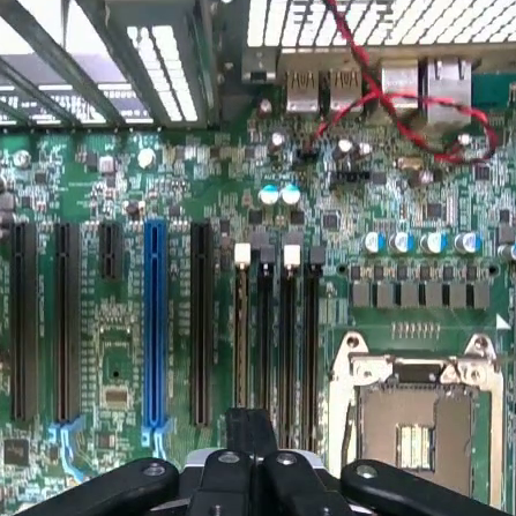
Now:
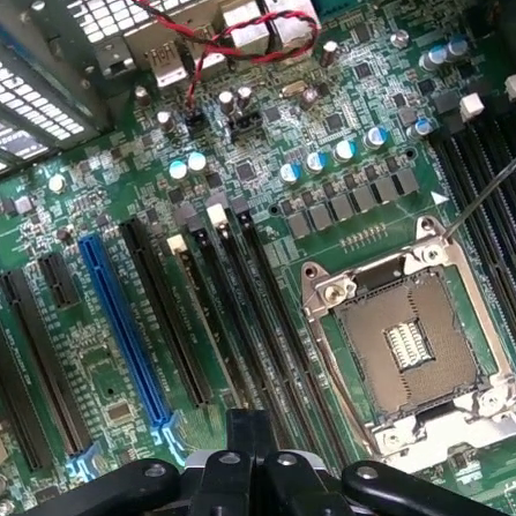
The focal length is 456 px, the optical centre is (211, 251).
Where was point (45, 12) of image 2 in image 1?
[228, 5]
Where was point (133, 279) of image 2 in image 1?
[181, 279]
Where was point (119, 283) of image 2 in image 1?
[167, 277]
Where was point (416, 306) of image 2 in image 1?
[437, 415]
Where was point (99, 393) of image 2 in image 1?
[105, 371]
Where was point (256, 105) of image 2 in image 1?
[367, 164]
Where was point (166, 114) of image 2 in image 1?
[281, 138]
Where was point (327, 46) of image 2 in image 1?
[462, 138]
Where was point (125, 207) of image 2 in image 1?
[202, 207]
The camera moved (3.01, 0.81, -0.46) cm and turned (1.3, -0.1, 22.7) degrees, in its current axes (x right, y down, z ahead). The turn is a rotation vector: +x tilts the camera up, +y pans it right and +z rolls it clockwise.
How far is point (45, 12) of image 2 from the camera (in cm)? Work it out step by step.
In image 1: (228, 5)
Lens distortion: small
With the camera's turn undone = (228, 5) rotated by (-1.3, 0.1, -22.7) degrees = (135, 30)
Shift in x = 135 - 45 = 90 px
Pixels from centre = 135 - 211 = -76 px
Depth = (focal length × move right - pixels from centre × move ahead) / shift = (456 × 3.01 - (-76) × (-0.46)) / 90 = (1372.56 - 34.96) / 90 = 1337.6 / 90 = 14.9 cm
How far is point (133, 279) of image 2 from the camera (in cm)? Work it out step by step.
In image 1: (181, 279)
Lens distortion: small
With the camera's turn undone = (181, 279) rotated by (-1.3, 0.1, -22.7) degrees = (197, 298)
Shift in x = 197 - 133 = 64 px
Pixels from centre = 197 - 211 = -14 px
Depth = (focal length × move right - pixels from centre × move ahead) / shift = (456 × 3.01 - (-14) × (-0.46)) / 64 = (1372.56 - 6.44) / 64 = 1366.12 / 64 = 21.3 cm
